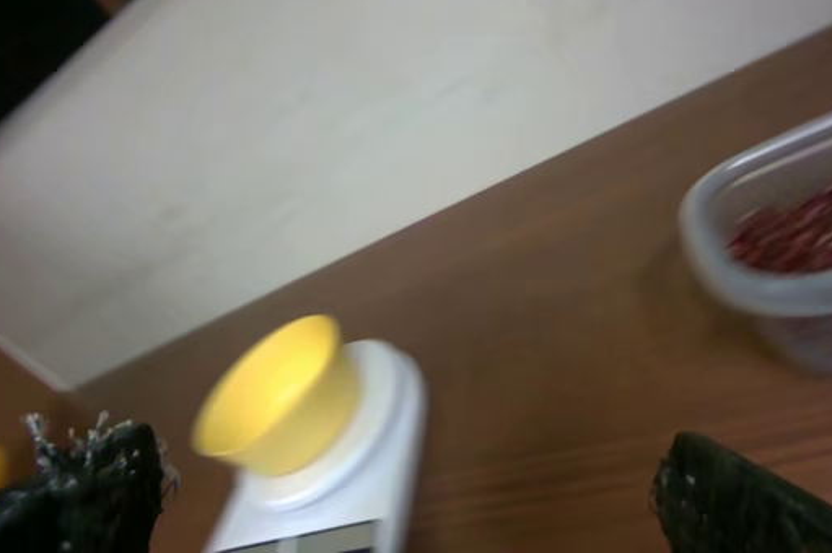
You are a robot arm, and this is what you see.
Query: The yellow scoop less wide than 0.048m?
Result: no
